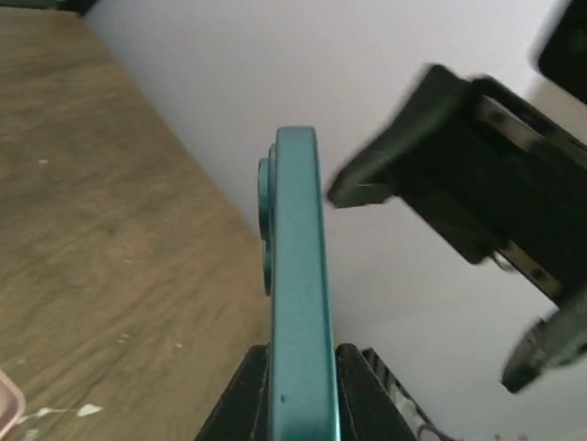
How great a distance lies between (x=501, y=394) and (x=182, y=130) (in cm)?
67.8

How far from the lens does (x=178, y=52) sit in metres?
0.780

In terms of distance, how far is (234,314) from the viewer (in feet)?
2.054

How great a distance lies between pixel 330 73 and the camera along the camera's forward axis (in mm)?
742

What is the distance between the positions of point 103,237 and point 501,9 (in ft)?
1.903

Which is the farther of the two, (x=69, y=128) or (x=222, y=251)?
(x=222, y=251)

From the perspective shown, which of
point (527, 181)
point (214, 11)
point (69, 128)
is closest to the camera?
point (527, 181)

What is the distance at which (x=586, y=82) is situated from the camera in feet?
0.610

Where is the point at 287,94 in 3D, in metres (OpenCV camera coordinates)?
(-0.009, -0.192, 0.765)

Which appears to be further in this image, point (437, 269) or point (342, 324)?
point (342, 324)

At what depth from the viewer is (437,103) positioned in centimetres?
20.6

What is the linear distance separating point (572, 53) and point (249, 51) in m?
0.627

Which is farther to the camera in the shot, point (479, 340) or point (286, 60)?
point (479, 340)

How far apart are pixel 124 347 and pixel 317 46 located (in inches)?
19.41

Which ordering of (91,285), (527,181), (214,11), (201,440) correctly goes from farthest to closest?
(214,11), (91,285), (527,181), (201,440)

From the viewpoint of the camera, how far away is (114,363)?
45.0 centimetres

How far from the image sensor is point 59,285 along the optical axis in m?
0.449

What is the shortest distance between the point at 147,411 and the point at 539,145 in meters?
0.385

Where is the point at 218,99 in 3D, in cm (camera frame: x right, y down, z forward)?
(-11.7, -18.9, 78.9)

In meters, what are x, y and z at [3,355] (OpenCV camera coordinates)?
(-0.211, 0.098, 0.377)

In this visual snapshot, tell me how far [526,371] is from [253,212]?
0.696 metres

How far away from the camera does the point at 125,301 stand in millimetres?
500

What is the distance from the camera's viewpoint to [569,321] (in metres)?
0.162
